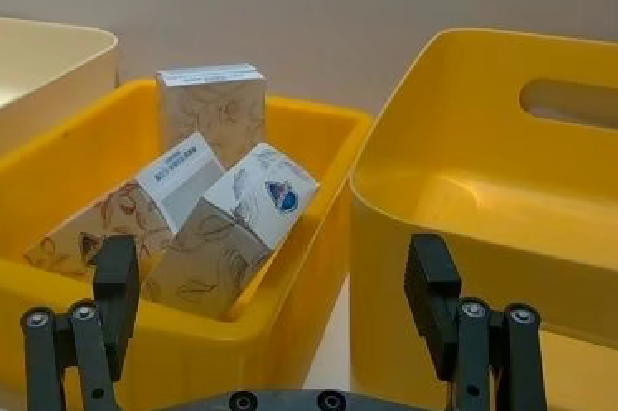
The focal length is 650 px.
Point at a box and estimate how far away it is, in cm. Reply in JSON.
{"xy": [244, 216], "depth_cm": 24.7}
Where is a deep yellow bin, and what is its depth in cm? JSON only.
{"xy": [587, 174], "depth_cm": 45.1}
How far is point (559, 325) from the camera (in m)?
0.20
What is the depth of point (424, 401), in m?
0.23
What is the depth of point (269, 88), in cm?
53.5
